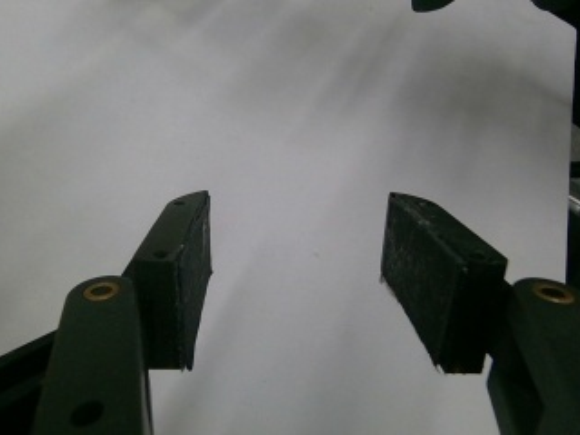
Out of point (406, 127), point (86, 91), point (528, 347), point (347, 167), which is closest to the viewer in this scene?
point (528, 347)

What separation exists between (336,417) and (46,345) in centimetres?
13.8

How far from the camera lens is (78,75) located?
8.03 inches

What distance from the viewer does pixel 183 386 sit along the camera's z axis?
15.4 cm

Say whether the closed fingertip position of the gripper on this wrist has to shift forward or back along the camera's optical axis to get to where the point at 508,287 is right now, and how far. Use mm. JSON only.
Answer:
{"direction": "back", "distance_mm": 37}

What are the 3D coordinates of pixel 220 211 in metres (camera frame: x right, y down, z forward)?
(-0.035, -0.003, 0.195)

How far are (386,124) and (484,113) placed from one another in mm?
93

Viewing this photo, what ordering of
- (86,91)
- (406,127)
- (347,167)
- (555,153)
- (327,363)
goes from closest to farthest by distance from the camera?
(327,363), (86,91), (347,167), (406,127), (555,153)

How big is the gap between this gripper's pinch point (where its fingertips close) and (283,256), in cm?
8.6

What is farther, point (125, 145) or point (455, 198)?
point (455, 198)

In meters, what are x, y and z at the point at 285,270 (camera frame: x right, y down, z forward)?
(-0.002, 0.026, 0.193)

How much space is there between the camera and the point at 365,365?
18.5 centimetres

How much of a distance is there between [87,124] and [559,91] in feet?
1.227

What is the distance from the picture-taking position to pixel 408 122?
274 millimetres

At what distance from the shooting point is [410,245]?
0.310 ft

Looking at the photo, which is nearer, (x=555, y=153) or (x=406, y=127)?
(x=406, y=127)

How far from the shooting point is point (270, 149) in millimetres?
224

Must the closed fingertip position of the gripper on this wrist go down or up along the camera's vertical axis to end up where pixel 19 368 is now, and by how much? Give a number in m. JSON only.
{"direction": "down", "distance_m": 0.023}

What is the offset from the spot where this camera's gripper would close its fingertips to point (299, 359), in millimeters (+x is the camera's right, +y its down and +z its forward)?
(3, 61, 63)

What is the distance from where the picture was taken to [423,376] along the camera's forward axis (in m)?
0.193

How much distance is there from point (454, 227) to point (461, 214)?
178 mm

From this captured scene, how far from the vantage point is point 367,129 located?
257 mm

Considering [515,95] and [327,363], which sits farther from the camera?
[515,95]

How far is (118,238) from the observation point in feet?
0.564

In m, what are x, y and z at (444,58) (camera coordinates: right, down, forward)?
(0.123, -0.126, 0.322)

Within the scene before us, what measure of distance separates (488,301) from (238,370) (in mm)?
117

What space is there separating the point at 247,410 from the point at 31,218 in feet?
0.404
